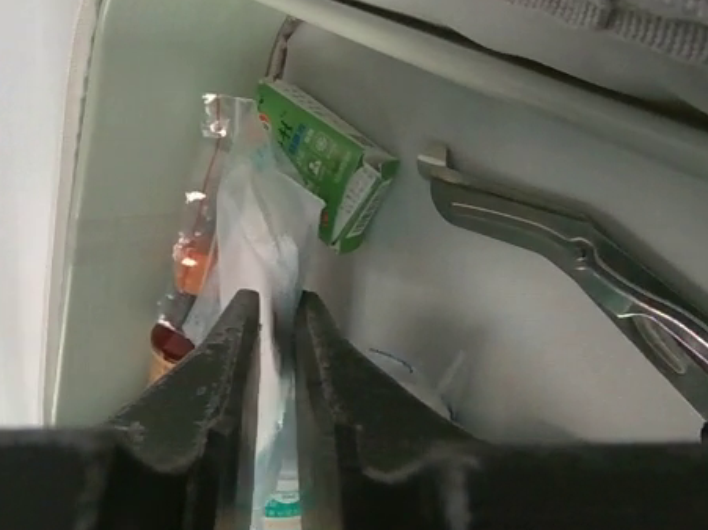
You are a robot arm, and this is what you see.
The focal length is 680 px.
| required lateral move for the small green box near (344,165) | Right |
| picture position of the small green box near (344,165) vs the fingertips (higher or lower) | Higher |
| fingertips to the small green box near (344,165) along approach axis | 5.9 cm |
